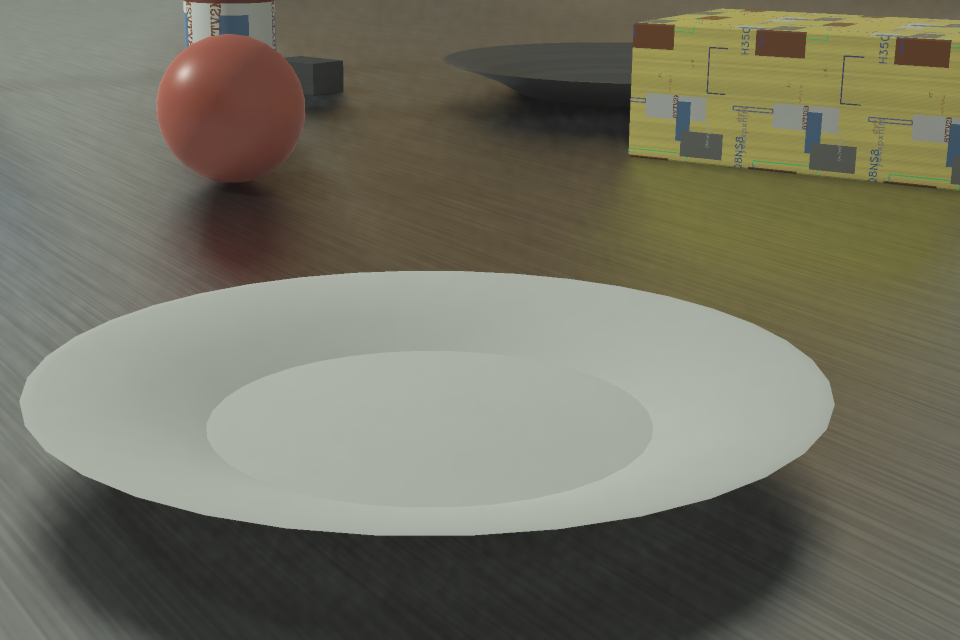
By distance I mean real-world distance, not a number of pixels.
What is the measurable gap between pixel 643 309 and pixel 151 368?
13.8cm

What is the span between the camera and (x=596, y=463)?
0.326 m

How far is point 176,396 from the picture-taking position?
13.98 inches

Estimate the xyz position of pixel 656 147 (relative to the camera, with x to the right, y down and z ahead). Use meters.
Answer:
(0.090, -0.088, 0.729)

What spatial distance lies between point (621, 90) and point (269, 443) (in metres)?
0.584

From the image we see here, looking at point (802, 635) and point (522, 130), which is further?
point (522, 130)

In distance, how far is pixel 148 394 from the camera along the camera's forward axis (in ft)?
1.145

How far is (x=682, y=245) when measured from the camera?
0.550m

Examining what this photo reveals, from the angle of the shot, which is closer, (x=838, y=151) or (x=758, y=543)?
(x=758, y=543)

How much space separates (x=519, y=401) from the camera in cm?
36.5

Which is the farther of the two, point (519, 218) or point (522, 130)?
point (522, 130)

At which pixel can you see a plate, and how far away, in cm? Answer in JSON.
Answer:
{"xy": [427, 403], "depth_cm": 36.3}

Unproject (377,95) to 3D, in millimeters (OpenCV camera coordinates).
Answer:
(-68, -149, 955)

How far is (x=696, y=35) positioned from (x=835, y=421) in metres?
0.377

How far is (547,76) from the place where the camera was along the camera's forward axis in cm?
103.3

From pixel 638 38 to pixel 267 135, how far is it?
203mm

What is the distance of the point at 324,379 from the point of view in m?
0.380

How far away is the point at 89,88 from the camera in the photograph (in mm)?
974
